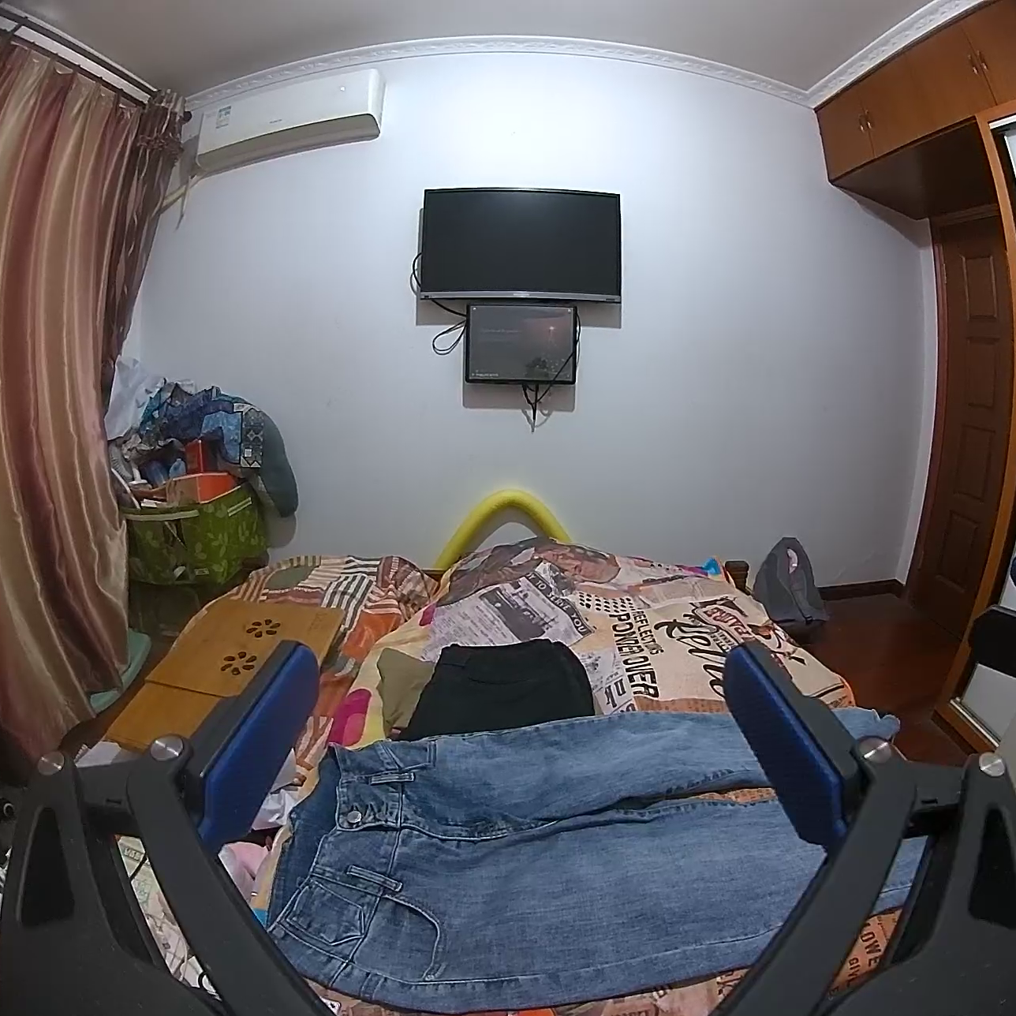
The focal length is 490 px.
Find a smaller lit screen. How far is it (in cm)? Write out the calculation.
Pixel: (521, 345)
Edges: (466, 343), (574, 343)
Size in the image = 574 - 466 = 108 px
True size: about 38.9 cm
Distance = focal length * true size / size in the image = 490 * 38.9 / 108 = 176.5 cm
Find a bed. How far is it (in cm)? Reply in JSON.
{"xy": [677, 631], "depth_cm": 84.8}
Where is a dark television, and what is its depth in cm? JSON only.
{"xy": [521, 244], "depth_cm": 158.2}
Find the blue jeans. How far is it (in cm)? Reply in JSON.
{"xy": [519, 852], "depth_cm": 37.1}
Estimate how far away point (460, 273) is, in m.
1.600
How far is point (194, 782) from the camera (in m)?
0.061
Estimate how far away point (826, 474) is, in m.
1.922
